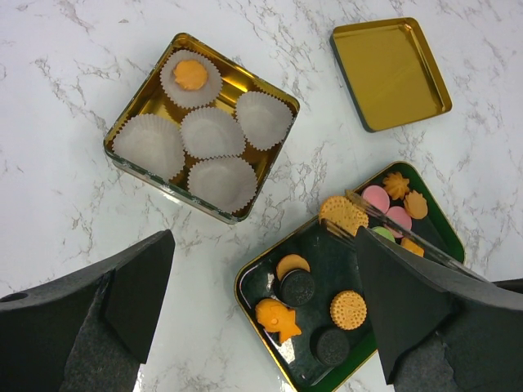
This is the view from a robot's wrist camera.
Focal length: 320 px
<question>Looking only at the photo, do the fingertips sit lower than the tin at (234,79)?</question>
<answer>Yes.</answer>
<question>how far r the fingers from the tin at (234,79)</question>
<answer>12.2 in.</answer>
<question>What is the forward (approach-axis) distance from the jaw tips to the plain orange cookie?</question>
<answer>11.1 in.</answer>
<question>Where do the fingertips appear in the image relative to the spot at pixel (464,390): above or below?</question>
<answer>Above.</answer>
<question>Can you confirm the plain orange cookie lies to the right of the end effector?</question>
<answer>No.</answer>
